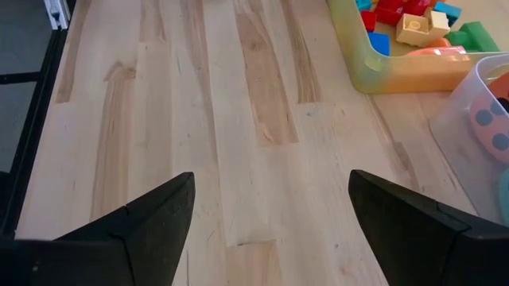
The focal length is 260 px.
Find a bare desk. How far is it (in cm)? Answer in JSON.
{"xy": [238, 118], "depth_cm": 29.0}
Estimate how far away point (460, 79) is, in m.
0.288
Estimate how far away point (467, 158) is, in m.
0.250
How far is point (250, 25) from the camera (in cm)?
36.2
